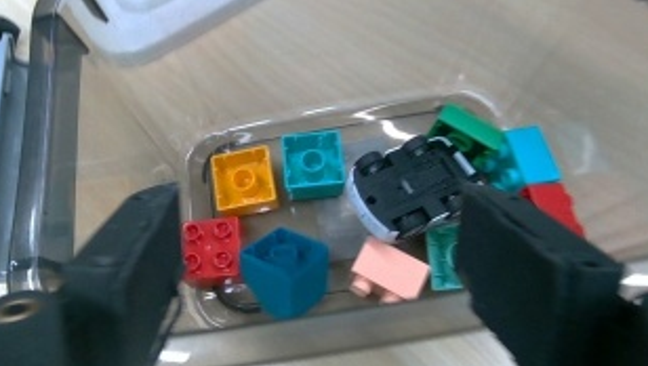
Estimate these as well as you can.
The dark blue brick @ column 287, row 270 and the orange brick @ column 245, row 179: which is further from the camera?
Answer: Ranking the dark blue brick @ column 287, row 270 and the orange brick @ column 245, row 179 by depth, the farther comes out as the orange brick.
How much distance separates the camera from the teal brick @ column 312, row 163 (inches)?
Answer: From where the picture was taken, the teal brick @ column 312, row 163 is about 10.1 in away.
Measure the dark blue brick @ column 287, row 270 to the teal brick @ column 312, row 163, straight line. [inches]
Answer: In the real scene, the dark blue brick @ column 287, row 270 and the teal brick @ column 312, row 163 are separated by 2.8 in, point to point.
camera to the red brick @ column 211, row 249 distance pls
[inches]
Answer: The red brick @ column 211, row 249 lies at roughly 9.2 in from the camera.
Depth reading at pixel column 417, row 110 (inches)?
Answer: The distance between the lens and pixel column 417, row 110 is 11.5 in.
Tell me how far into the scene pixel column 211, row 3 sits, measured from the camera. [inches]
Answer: Relative to the camera, pixel column 211, row 3 sits at a depth of 12.5 in.
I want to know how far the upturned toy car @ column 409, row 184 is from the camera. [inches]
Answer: From where the picture was taken, the upturned toy car @ column 409, row 184 is about 9.0 in away.
